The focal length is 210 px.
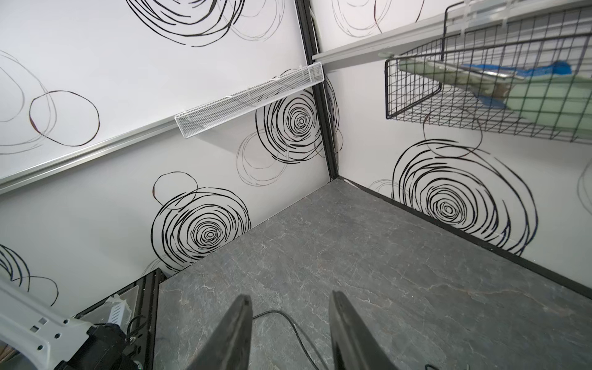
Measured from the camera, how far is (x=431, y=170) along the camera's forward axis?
54.1 centimetres

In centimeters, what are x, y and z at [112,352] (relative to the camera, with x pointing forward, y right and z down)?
(33.9, -29.1, 25.9)

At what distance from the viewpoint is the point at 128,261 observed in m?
0.639

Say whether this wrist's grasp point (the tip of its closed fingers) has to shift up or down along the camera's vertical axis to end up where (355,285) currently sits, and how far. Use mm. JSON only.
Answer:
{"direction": "down", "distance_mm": 159}

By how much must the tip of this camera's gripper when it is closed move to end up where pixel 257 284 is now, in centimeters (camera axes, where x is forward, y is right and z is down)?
(43.6, -8.0, 19.0)

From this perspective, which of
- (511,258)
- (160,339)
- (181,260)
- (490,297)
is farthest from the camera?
(181,260)

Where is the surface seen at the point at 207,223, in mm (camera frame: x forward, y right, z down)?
(722, -285, 127)

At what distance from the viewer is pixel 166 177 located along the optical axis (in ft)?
2.047

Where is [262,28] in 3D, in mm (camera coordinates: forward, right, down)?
(628, -80, -444)

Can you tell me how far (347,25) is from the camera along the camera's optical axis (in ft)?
1.872

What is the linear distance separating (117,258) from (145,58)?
0.543 meters

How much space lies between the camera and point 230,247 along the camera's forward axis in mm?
676

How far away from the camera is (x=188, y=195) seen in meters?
0.668

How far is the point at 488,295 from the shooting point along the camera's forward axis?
37.3 cm

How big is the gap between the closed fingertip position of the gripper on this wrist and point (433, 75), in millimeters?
315

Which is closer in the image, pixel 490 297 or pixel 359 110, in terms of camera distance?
pixel 490 297

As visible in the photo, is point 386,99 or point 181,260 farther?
point 181,260

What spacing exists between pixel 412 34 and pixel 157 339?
0.830m

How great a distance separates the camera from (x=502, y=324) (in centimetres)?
33.5

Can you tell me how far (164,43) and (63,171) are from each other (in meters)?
0.391

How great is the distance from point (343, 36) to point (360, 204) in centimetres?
47.5

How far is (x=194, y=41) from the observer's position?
56.0cm

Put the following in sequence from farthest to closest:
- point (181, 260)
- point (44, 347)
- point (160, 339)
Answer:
point (181, 260) > point (160, 339) > point (44, 347)

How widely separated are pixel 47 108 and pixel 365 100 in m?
0.804

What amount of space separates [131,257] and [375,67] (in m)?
0.886

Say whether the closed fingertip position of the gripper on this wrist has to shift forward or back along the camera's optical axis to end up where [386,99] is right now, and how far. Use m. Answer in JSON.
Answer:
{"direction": "forward", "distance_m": 0.244}
